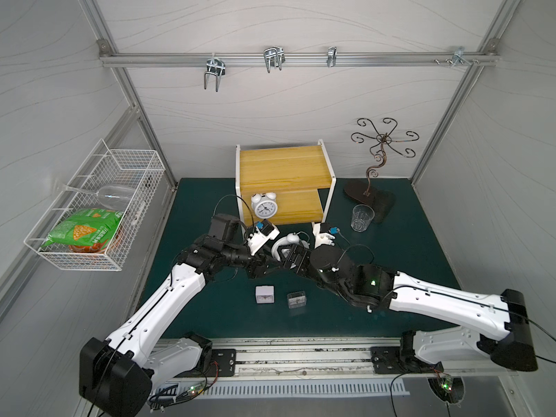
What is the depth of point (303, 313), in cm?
84.7
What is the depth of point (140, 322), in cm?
42.8
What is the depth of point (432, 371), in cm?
73.4
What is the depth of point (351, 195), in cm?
117.1
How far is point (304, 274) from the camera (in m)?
0.607
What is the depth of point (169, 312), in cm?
45.8
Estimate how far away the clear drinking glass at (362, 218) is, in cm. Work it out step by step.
Physical size ≈ 11.5 cm
Opposite edges: (361, 232), (364, 204)
Size in the image = √((364 − 361)² + (232 − 204)²) = 28 px
Focal length ≈ 250 px
Distance = focal length × physical size / size in the image = 250 × 11.5 / 28 = 102.7 cm
